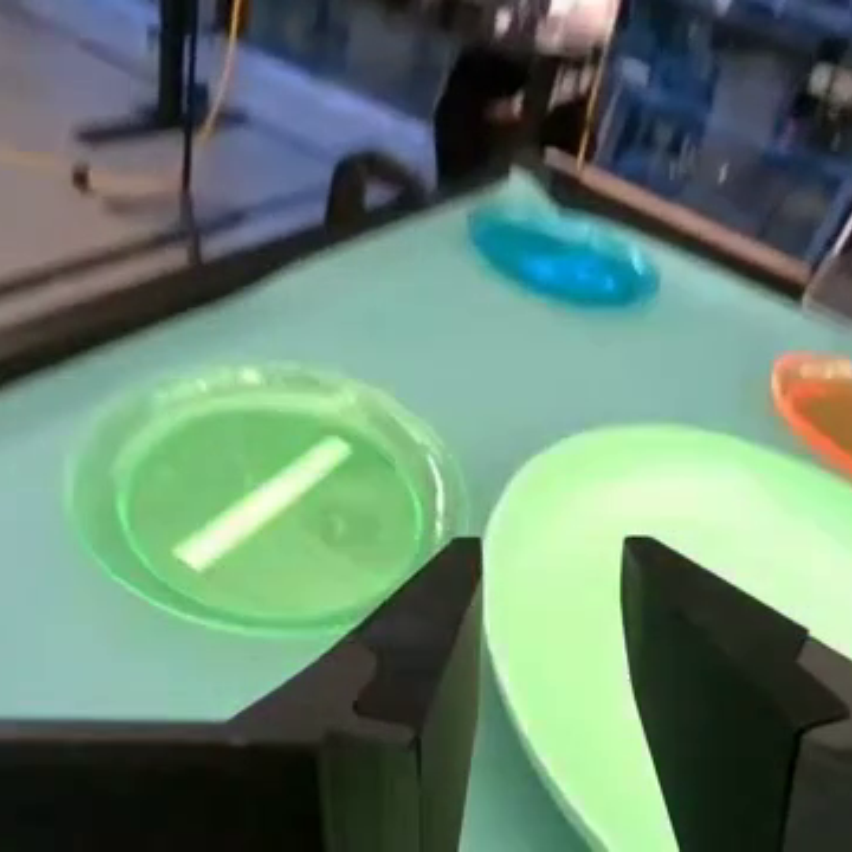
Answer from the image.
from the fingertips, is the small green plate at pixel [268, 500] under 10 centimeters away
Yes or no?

No.

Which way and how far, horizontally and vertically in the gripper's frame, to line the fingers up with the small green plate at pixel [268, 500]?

Left 10.0 centimeters, then down 8.2 centimeters.

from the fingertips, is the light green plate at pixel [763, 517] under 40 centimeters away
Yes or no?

Yes.

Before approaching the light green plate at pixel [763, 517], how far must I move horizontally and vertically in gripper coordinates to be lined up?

Right 12.9 centimeters, then down 11.1 centimeters.

